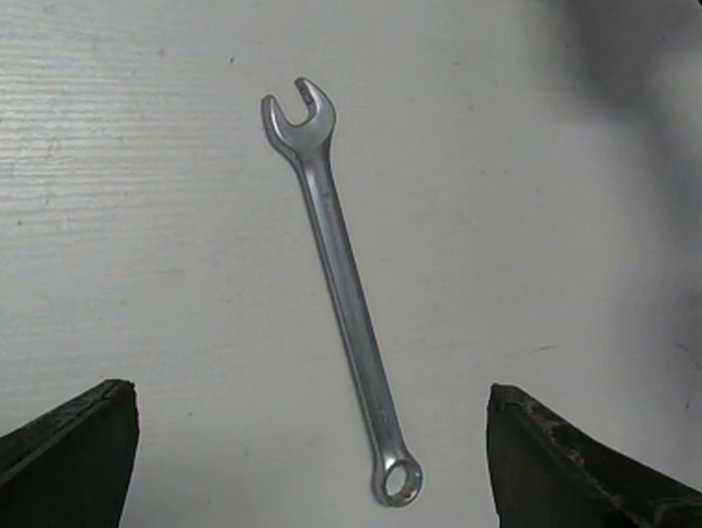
Looking at the image, is the wrench located at (348, 296) situated on the gripper's left or right?
right
Forward gap along the gripper's pointing direction between gripper tips and the wrench located at (348, 296)? A rough figure will do. Don't use digits.
twelve centimetres
